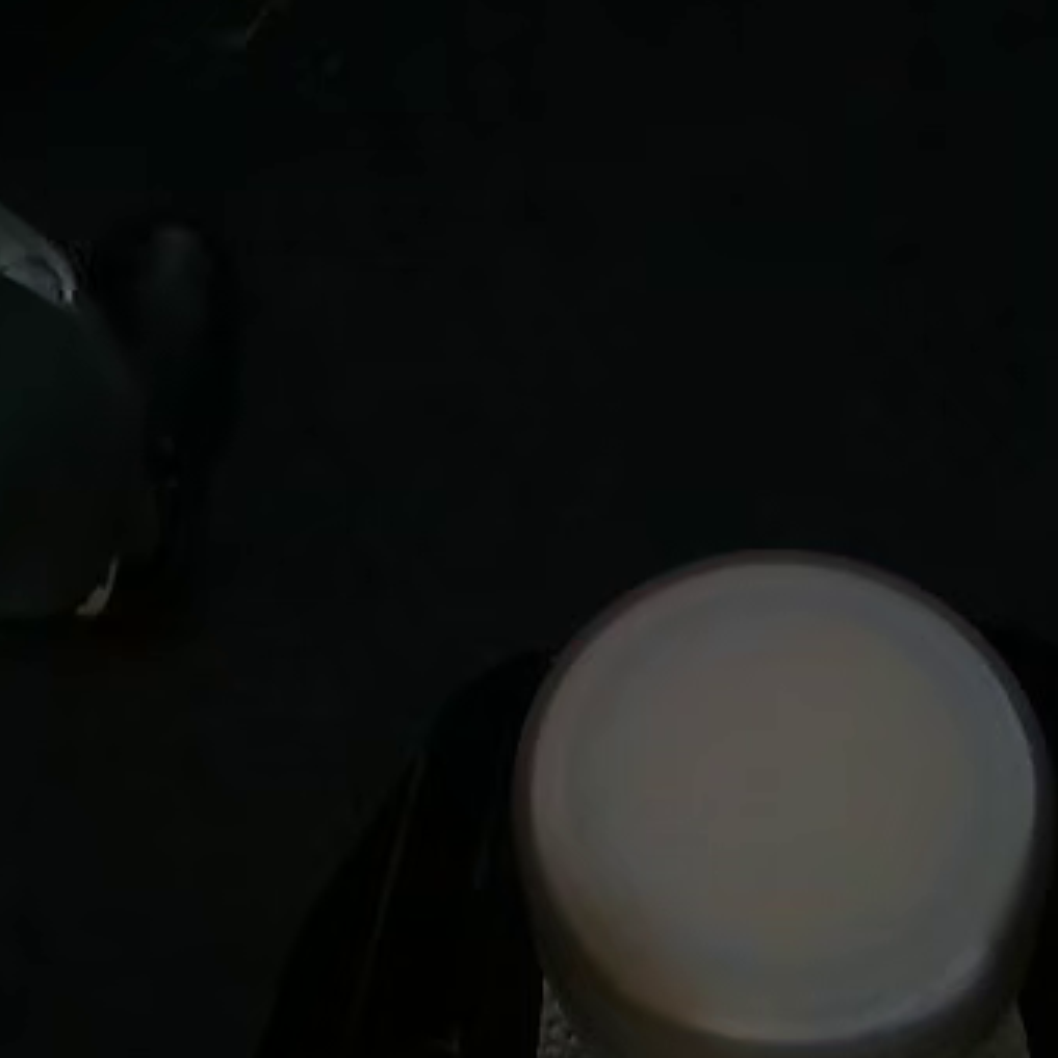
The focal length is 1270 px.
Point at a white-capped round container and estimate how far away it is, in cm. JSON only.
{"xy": [781, 781], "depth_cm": 7.2}
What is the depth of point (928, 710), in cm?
7.5
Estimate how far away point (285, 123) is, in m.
0.605
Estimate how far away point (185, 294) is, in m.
0.589
